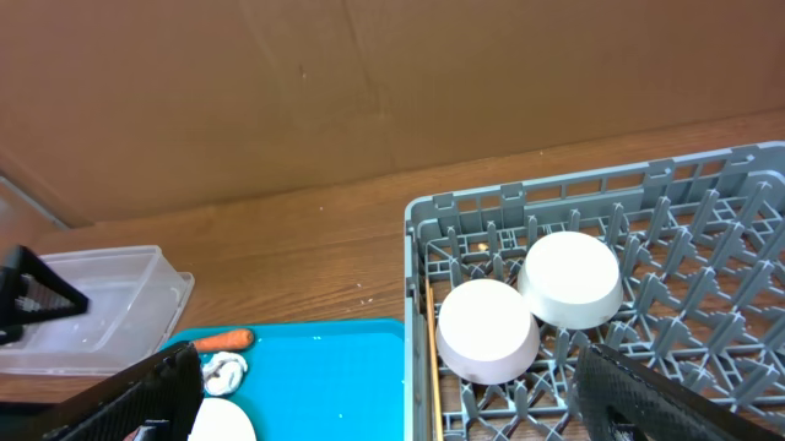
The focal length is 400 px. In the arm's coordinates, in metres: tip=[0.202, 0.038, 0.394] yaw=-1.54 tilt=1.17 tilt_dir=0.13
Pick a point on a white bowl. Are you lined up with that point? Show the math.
White bowl: pixel (486, 330)
Spot straight below the gripper: below the image
Offset right in the image: about 0.026 m
Offset up in the image: about 0.159 m
Image right, in the arm's axes = (cos(yaw), sin(yaw)) = (cos(-1.54), sin(-1.54)) = (0.031, -1.000)
Image up, in the arm's axes = (-sin(yaw), cos(yaw)) = (1.000, 0.031)
Move = offset right * image right + offset up * image up = 0.026 * (0.031, -1.000) + 0.159 * (1.000, 0.031) = (0.160, -0.021) m
Goal = tip + move = (0.202, 0.038) + (0.160, -0.021) = (0.362, 0.017) m
Distance to move = sqrt(0.160^2 + (-0.021)^2) = 0.161 m
Lined up (within 0.02 m)? 0.161 >= 0.02, so no
